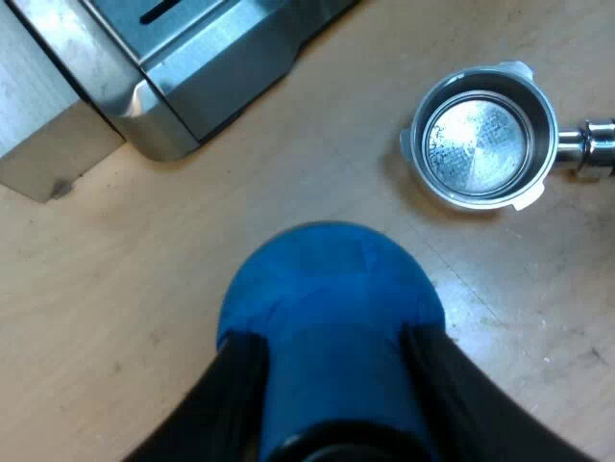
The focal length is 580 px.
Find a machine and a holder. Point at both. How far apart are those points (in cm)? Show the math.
Machine: pixel (211, 67), depth ≈ 24.3 cm
Holder: pixel (480, 135), depth ≈ 26.1 cm
Offset across the image ≈ 11.9 cm
Depth offset = 26.1 - 24.3 = 1.8 cm
Distance = √(offset across the image² + depth offset²) = √(11.9² + 1.8²) = 12.0 cm
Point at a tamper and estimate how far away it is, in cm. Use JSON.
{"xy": [327, 279], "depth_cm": 11.4}
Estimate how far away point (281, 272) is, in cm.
11.7
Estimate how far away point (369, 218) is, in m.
0.280
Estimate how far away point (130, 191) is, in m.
0.287
